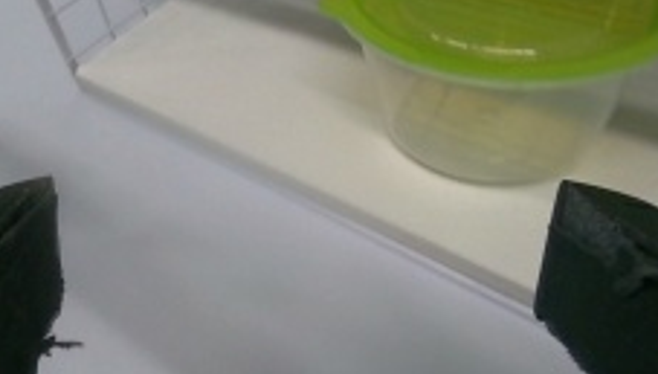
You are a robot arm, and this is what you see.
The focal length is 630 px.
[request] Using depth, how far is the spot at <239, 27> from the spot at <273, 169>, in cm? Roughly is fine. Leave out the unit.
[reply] 10
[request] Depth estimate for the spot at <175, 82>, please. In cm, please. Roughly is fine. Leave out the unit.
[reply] 29
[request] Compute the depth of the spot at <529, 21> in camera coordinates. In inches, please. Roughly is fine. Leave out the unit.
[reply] 8
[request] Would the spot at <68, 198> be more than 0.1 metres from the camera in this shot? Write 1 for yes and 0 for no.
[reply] 1
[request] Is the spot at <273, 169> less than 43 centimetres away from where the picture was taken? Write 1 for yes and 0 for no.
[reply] 1
